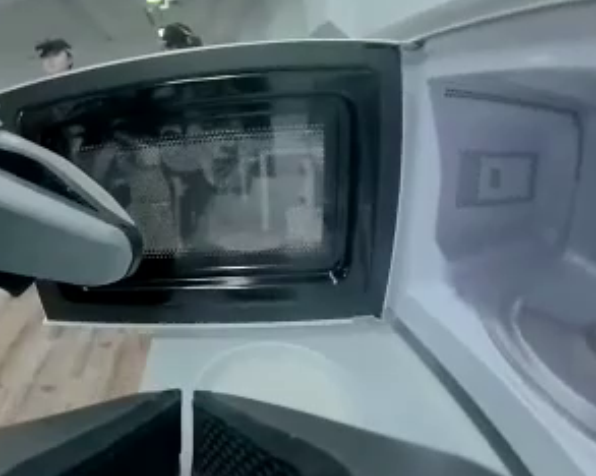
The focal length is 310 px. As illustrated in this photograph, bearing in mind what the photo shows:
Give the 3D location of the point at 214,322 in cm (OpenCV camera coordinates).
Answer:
(-7.7, 8.2, 28.2)

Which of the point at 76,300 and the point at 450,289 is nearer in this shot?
the point at 76,300

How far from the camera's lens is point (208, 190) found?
24.9cm

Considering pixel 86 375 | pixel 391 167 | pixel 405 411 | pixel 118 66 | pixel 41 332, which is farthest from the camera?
pixel 41 332

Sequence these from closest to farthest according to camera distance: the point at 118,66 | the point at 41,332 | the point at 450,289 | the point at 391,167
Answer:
the point at 118,66 < the point at 391,167 < the point at 450,289 < the point at 41,332

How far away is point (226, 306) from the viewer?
27.9 cm

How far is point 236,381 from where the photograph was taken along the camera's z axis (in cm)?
19.2

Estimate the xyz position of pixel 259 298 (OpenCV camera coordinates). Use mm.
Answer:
(-34, 55, 282)

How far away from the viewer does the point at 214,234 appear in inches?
10.41

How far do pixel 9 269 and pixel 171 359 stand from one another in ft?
0.667

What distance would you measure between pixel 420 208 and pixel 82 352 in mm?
1464

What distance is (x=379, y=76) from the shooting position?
0.230 metres

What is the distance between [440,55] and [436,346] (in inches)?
8.64

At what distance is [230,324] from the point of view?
0.936ft

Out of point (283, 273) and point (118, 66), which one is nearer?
point (118, 66)

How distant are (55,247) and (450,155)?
0.291 metres

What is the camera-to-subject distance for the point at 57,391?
2.956 feet

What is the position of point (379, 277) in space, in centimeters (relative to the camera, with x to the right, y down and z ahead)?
(7.5, 3.6, 29.4)

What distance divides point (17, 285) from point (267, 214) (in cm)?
19.9

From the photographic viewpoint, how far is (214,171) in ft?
0.800

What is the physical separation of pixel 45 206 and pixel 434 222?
283 mm

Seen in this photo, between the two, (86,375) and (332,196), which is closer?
(332,196)

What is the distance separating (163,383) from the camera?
226 millimetres
